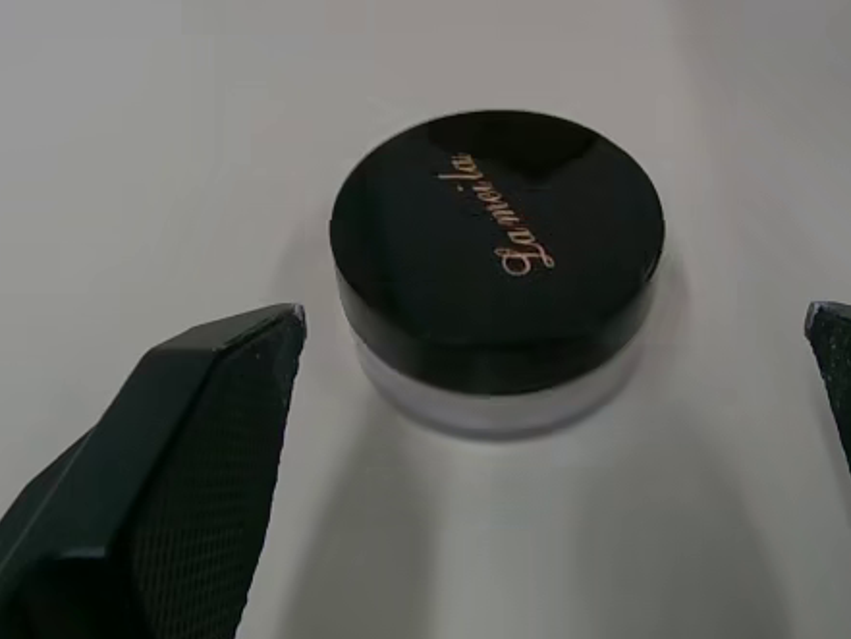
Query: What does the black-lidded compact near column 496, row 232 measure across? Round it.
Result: ~5 cm
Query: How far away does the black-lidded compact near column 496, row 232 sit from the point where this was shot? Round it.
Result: ~12 cm
